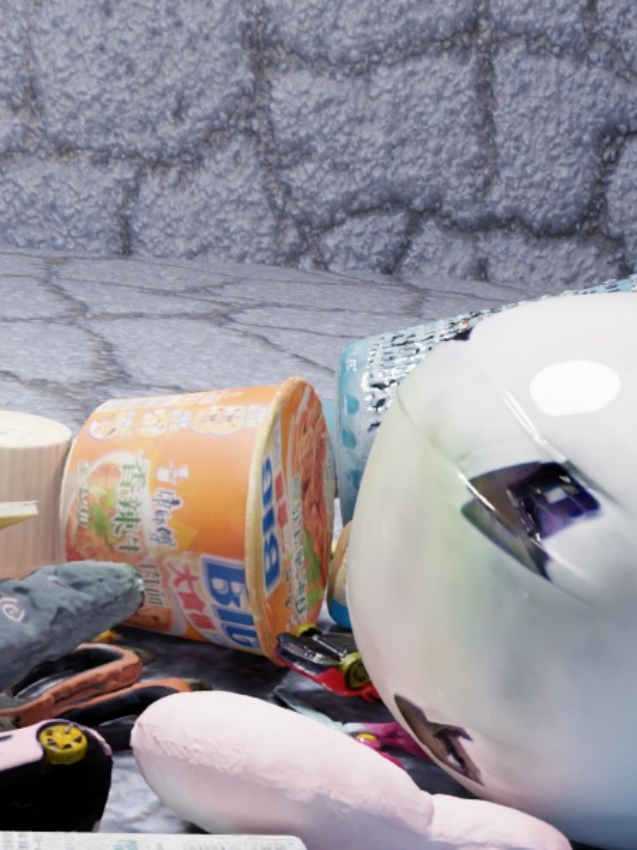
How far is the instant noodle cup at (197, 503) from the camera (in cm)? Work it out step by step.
Edge pixels: (273, 385), (273, 661)
Actual span ~ 14.8 cm
Span in the image = 661 - 385 = 276 px
Focal length ~ 1290 px
Distance from the camera = focal length * actual span / span in the image = 1290 * 14.8 / 276 = 69.2 cm
